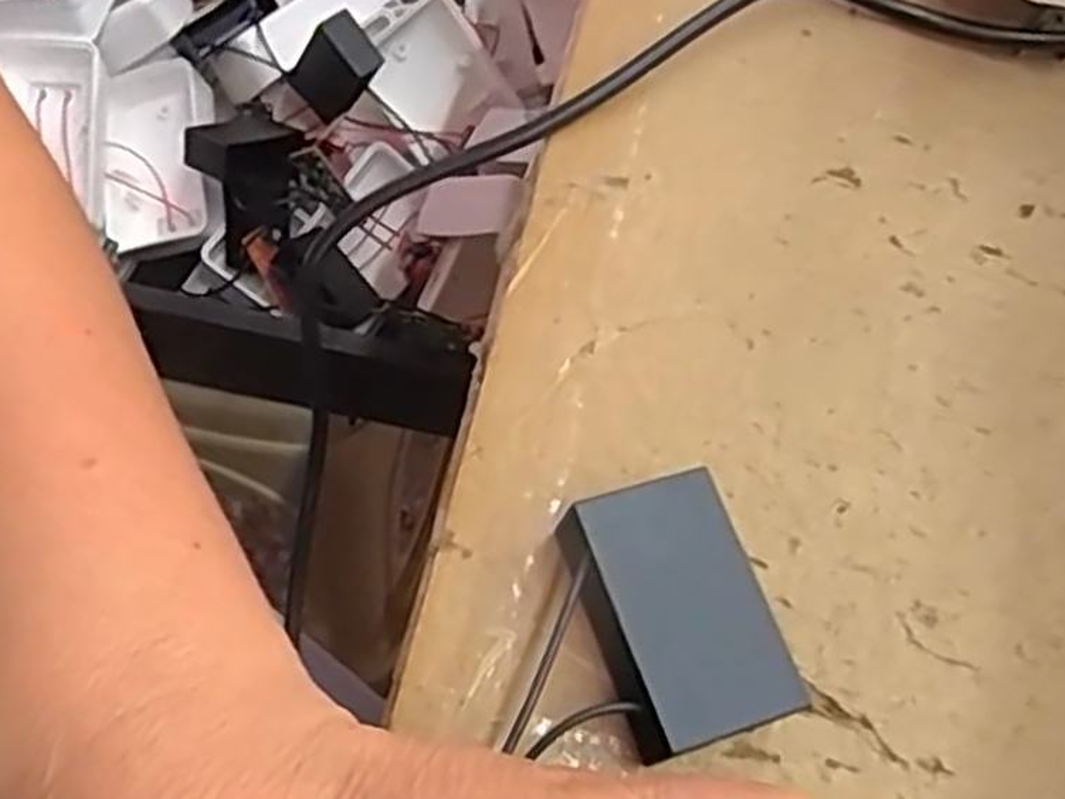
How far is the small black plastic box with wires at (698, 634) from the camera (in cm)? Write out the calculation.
Edge pixels: (631, 485), (728, 737)
Real size ~ 5.1 cm
Apparent size = sqrt((728 - 631)**2 + (737 - 485)**2) = 270 px
Focal length ~ 1050 px
Depth = focal length * real size / apparent size = 1050 * 5.1 / 270 = 19.8 cm
